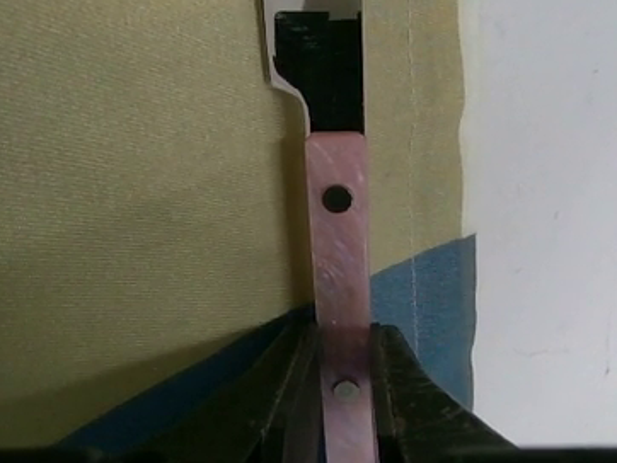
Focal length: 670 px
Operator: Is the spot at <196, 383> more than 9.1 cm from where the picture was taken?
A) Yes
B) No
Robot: A
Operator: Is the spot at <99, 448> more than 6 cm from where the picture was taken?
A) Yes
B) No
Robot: A
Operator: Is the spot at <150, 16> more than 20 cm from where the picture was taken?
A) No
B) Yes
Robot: A
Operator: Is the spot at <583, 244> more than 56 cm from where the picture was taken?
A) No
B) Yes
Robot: A
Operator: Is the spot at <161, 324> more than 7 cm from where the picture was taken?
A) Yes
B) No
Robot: A
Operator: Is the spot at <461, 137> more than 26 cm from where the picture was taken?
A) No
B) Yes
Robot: A
